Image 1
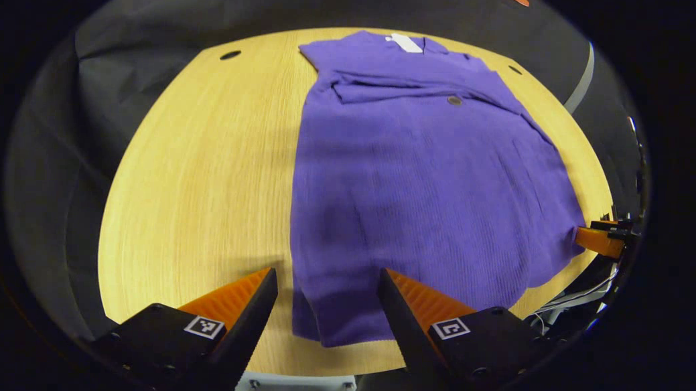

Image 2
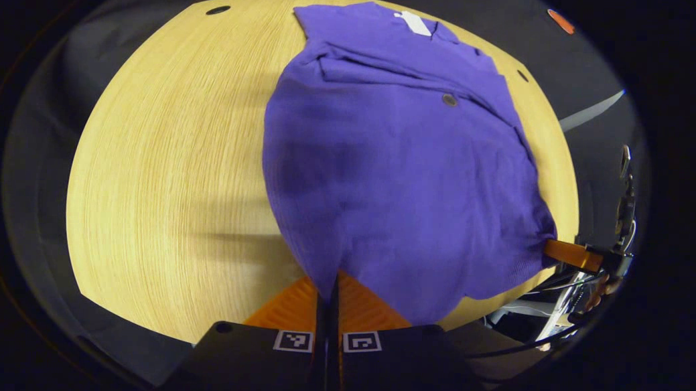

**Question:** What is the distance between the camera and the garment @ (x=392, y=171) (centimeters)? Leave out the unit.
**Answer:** 20.7

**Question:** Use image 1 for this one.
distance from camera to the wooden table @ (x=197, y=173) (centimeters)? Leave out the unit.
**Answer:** 21.0

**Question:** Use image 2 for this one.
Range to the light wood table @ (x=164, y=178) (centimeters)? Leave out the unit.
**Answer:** 16.2

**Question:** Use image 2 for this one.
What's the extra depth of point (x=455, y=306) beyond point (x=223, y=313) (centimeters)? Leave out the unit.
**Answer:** 4.4

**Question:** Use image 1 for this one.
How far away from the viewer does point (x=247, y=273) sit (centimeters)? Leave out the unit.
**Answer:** 16.7

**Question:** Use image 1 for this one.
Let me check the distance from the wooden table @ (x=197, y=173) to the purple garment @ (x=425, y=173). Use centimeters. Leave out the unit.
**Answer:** 26.0

